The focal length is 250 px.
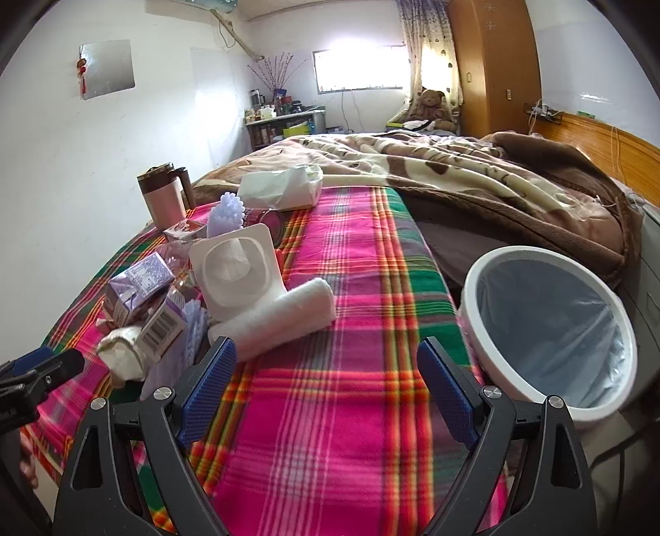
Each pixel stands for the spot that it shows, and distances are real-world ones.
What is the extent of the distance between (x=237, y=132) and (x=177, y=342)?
2405 mm

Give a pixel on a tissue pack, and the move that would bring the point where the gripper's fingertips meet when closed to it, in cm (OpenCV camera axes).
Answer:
[285,186], offset (-6.2, -17.7, 25.7)

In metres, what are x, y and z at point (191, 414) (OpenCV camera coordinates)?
(-0.043, 0.046, 0.066)

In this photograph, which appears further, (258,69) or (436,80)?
(258,69)

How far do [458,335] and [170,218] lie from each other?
530 millimetres

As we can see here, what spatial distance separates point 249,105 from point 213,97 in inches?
23.65

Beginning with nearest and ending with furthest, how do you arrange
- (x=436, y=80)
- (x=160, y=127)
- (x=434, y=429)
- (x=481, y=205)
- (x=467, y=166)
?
(x=434, y=429) → (x=481, y=205) → (x=467, y=166) → (x=160, y=127) → (x=436, y=80)

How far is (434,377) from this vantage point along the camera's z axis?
0.295ft

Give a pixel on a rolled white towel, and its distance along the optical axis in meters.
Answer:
[281, 318], 0.181 meters

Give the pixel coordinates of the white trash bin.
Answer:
(545, 326)

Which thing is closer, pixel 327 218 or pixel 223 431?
pixel 223 431

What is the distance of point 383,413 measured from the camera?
141 millimetres

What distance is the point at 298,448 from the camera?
127 millimetres

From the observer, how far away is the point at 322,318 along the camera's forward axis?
199 mm

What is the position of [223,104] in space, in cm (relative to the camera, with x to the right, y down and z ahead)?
(-87.6, -149.7, 174.7)

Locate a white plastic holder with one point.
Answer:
(237,268)

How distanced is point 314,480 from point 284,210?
0.38 meters

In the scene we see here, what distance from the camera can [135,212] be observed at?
1.15 m

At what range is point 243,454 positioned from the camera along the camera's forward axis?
124 mm

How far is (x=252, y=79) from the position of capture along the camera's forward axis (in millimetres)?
2064

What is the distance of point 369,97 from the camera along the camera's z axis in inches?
83.82
